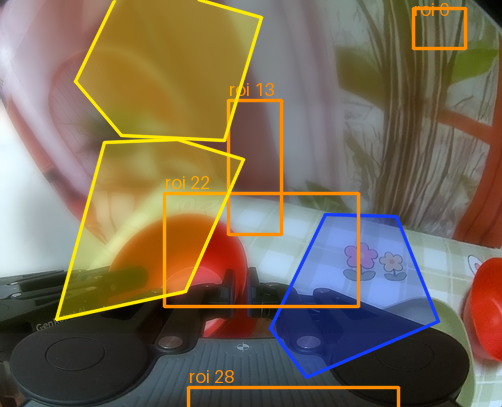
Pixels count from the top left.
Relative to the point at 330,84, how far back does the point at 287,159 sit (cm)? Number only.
11.6
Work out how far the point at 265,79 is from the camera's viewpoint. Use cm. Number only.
23.1
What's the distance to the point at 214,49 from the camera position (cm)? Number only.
21.5
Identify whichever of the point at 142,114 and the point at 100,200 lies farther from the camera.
point at 100,200
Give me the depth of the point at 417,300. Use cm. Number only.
14.2
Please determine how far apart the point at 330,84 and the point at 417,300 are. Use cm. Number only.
22.5
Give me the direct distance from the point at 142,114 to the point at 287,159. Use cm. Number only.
24.8
